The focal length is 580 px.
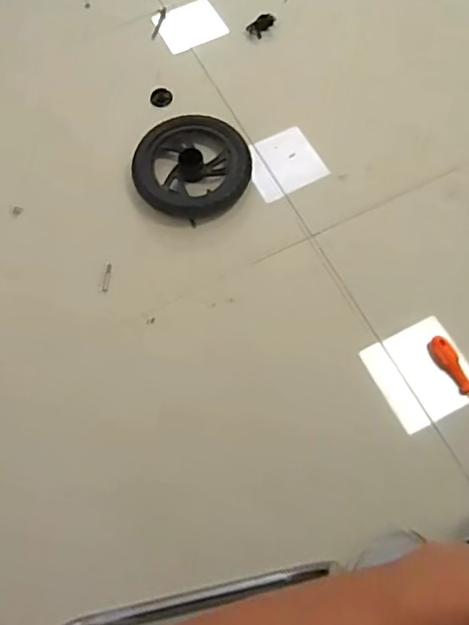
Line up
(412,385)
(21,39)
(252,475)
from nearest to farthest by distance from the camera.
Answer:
(412,385)
(252,475)
(21,39)

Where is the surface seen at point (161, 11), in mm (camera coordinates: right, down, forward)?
(-195, -810, 1418)

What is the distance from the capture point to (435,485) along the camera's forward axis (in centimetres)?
115.8

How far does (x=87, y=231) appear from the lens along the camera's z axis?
1.227 metres

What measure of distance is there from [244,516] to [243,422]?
181 mm

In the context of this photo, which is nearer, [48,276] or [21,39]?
[48,276]

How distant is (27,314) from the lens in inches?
47.58

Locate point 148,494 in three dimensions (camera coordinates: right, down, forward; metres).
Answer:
(-0.177, 0.353, 1.268)

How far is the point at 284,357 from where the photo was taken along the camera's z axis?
1260 millimetres

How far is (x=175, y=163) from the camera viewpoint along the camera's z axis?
4.072 feet

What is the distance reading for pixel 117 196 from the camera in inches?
48.91

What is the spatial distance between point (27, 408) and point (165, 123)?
26.62 inches

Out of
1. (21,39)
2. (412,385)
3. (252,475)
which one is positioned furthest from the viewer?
(21,39)

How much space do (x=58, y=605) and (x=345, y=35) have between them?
4.549 feet

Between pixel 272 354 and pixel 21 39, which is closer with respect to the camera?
pixel 272 354

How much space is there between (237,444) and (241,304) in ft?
0.939

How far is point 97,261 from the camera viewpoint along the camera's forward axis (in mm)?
1213

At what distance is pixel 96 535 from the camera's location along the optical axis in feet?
3.986

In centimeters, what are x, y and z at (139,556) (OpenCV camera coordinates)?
(-19.1, 45.9, 124.9)

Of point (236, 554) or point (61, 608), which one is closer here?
point (61, 608)

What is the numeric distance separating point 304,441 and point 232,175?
0.571 metres

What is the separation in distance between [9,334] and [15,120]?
0.536m

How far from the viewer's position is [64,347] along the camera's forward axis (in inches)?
47.19
